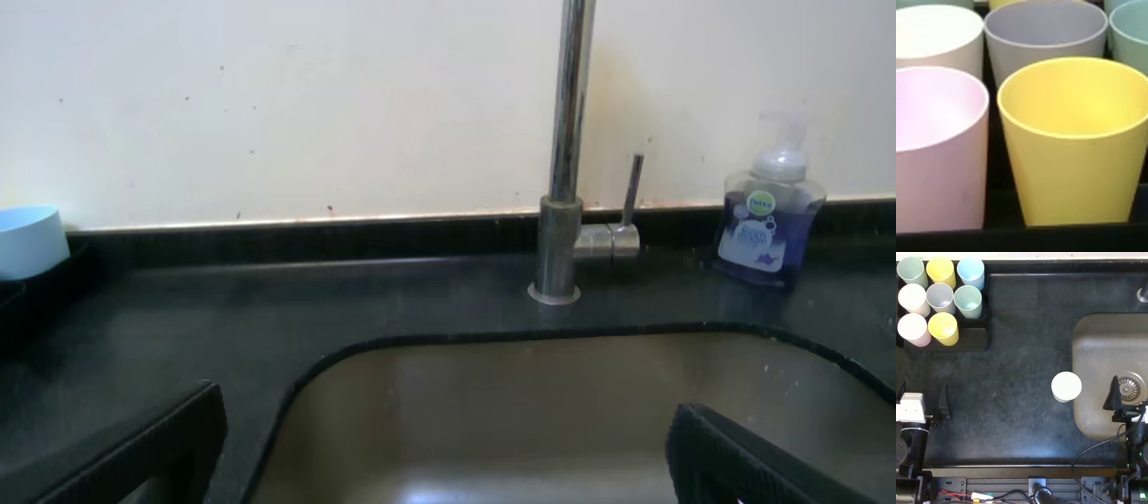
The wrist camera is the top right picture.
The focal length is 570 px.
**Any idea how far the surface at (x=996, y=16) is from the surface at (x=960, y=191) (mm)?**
142 millimetres

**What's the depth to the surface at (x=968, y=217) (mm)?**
280 millimetres

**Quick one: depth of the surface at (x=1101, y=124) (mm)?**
301 millimetres

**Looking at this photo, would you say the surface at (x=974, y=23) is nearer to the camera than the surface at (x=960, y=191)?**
no

